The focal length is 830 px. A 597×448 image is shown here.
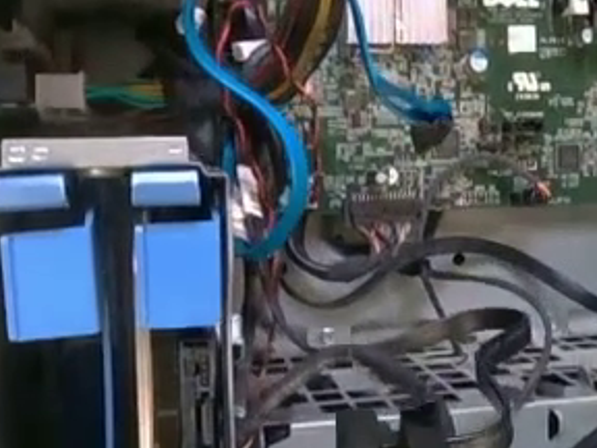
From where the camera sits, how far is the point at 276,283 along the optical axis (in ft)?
1.16

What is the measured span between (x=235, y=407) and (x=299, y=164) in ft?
0.23

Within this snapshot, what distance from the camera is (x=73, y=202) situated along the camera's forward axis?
0.20 m

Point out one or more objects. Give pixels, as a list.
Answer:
- black cable (486, 345)

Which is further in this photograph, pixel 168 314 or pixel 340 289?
pixel 340 289

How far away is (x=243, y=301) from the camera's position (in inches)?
11.29

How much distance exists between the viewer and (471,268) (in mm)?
375

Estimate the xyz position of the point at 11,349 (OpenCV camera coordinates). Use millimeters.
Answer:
(-97, 42, 282)

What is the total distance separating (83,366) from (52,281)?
0.15m

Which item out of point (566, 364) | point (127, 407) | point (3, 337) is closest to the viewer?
point (127, 407)

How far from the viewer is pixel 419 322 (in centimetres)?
37.1

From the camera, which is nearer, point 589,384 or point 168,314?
point 168,314

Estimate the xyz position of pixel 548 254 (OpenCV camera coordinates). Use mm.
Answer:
(117, 14, 384)

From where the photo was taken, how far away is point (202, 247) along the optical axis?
0.672ft

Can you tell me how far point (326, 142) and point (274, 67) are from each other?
6.8 cm

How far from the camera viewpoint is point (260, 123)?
0.28 m

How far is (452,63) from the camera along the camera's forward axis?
1.157ft

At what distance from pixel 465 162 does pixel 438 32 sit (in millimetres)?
57
